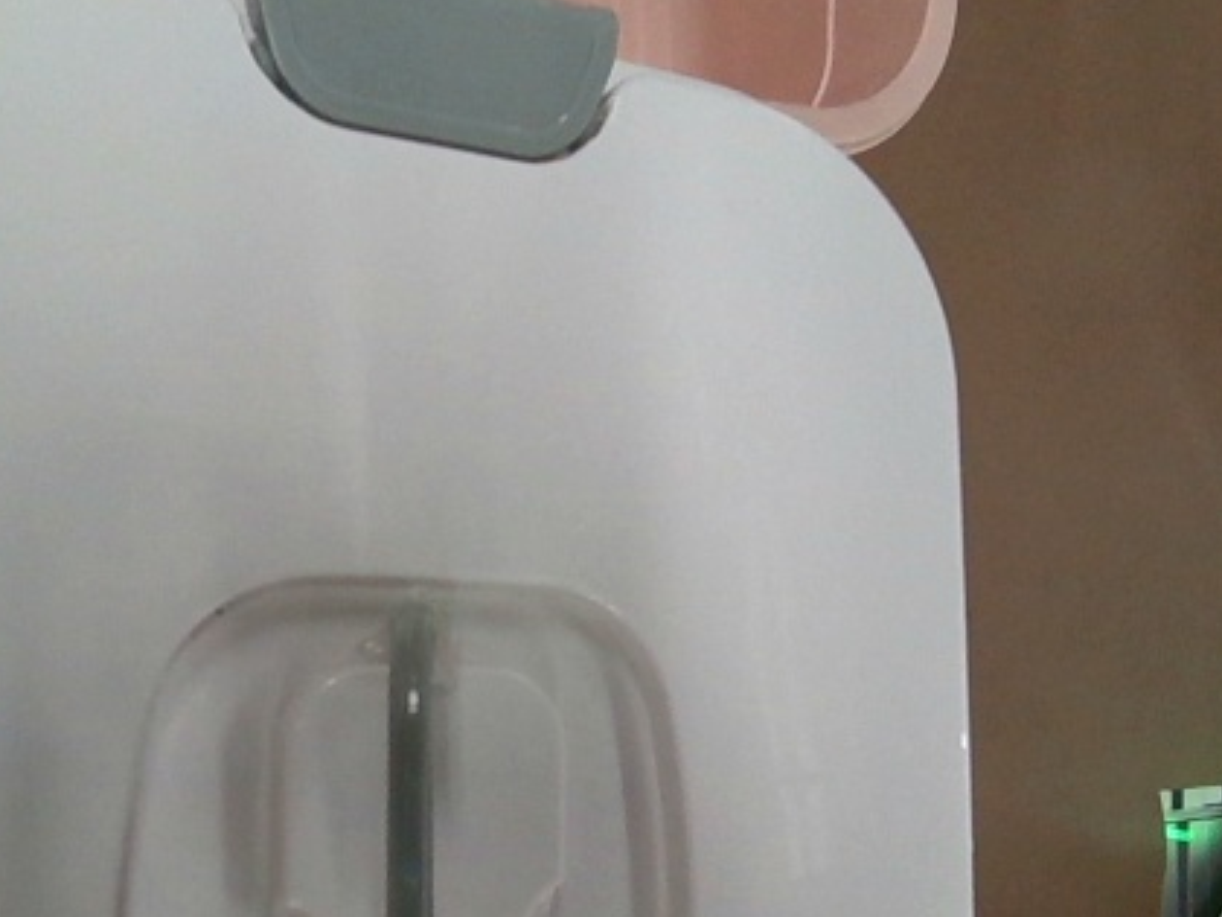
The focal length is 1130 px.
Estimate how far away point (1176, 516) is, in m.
0.586
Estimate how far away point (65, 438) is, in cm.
17.7
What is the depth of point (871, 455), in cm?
21.7
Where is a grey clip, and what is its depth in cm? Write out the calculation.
Pixel: (391, 48)
Edges: (255, 13), (600, 98)
Span in the image = √((600 − 255)² + (98 − 13)²) = 355 px
Real span ≈ 6.4 cm
Depth = focal length × real span / span in the image = 1130 × 6.4 / 355 = 20.4 cm
